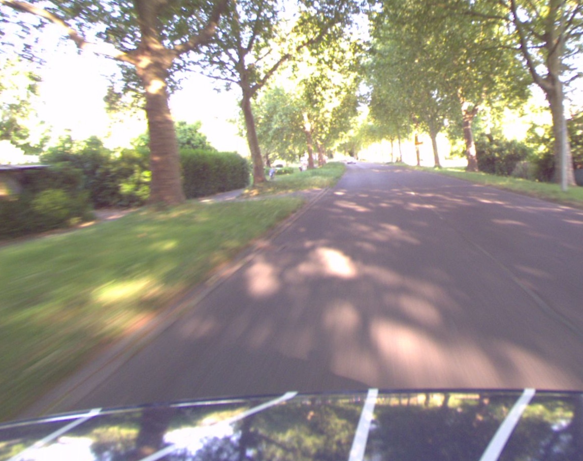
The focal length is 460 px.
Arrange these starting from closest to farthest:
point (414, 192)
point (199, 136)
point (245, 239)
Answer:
point (245, 239) → point (414, 192) → point (199, 136)

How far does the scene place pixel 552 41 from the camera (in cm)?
1734

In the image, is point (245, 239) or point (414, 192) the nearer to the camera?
point (245, 239)

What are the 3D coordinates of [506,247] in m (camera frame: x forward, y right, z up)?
(7.71, 3.80, -0.32)

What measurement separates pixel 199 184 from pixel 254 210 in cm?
1619

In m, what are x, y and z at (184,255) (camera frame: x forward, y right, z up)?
(7.86, -1.59, -0.34)

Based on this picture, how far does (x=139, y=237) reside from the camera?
32.3ft

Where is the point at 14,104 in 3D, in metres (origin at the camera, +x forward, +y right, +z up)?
(56.60, -30.12, 14.49)

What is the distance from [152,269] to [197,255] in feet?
3.89

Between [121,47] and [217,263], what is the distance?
49.4ft

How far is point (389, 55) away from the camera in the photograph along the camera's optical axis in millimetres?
31851

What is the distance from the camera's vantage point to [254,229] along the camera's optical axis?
10207 millimetres

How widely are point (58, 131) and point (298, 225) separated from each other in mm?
21325

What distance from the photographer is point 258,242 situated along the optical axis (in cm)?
937

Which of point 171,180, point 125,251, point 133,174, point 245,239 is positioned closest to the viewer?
point 125,251

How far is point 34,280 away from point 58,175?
12.8 meters

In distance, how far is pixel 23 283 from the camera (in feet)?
21.4

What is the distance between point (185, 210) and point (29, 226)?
557cm

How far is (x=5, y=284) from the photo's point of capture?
21.6 feet

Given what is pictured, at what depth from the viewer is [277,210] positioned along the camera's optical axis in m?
13.5

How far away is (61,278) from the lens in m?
6.78

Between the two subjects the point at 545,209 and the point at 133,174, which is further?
the point at 133,174

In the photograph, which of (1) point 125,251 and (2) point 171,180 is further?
(2) point 171,180
